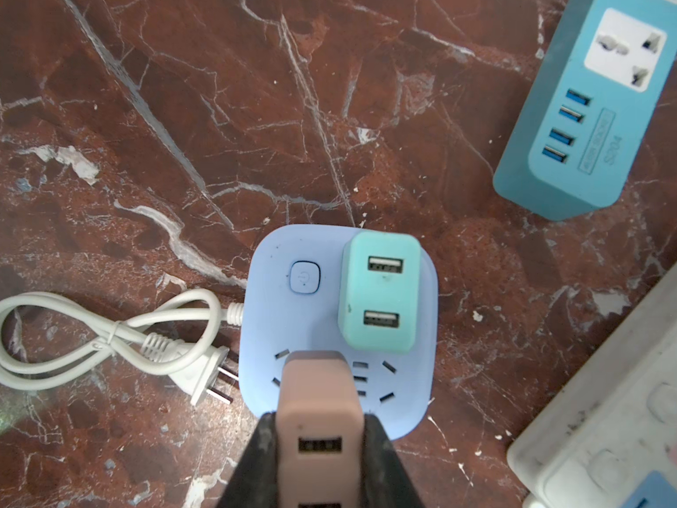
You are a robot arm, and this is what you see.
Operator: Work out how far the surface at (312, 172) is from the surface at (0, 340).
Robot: About 21.4 cm
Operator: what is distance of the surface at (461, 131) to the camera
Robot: About 19.3 cm
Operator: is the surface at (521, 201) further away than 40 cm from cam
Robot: No
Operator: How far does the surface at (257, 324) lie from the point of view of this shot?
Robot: About 14.8 cm
